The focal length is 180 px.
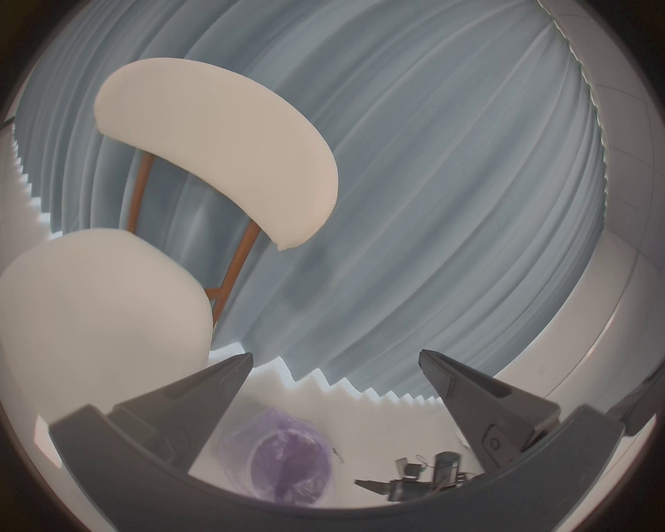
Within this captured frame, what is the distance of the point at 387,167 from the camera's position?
0.39 meters

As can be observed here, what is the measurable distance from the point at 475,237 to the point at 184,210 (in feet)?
2.97

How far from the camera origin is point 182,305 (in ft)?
0.83

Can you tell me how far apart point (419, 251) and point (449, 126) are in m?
0.36

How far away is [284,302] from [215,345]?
34.5 centimetres

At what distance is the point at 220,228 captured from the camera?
41.2cm

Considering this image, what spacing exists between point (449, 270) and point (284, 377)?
82.7cm

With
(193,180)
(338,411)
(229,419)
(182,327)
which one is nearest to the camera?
(182,327)

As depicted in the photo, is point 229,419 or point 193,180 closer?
point 193,180

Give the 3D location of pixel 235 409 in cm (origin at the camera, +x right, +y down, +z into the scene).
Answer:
(-34.9, 51.2, 48.8)

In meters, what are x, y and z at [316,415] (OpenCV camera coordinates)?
(-0.073, 0.669, 0.666)

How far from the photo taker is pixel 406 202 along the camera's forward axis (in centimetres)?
39.6

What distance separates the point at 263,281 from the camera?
482 millimetres

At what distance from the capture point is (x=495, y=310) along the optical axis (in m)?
0.73

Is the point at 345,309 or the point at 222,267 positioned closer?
the point at 222,267

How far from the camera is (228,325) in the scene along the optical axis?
0.52m

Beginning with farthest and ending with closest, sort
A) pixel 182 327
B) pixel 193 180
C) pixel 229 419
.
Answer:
pixel 229 419
pixel 193 180
pixel 182 327

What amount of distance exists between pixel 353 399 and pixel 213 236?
3.350 ft

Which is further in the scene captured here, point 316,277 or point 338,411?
point 338,411

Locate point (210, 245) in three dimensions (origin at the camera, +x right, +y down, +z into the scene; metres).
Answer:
(-0.325, -0.057, 0.419)

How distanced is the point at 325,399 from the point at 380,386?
34.1 cm

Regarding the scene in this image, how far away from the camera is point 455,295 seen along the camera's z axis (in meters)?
0.60

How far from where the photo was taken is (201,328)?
0.26m
